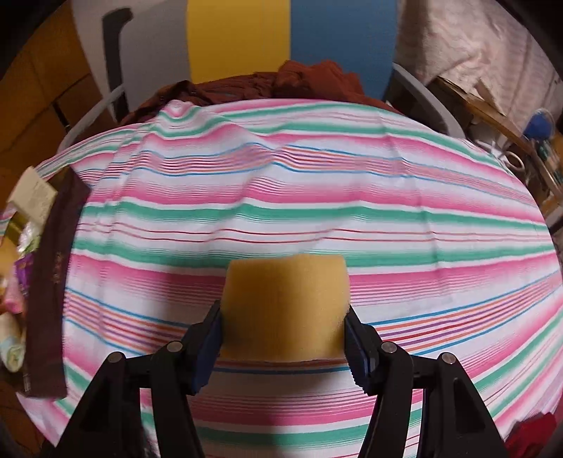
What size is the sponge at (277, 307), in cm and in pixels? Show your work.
True span ≈ 6.2 cm
Endpoints: (220, 307), (348, 307)
Span in the image = 348 − 220 = 128 px
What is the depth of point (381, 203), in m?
0.188
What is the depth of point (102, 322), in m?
0.130
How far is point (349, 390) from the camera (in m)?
0.118
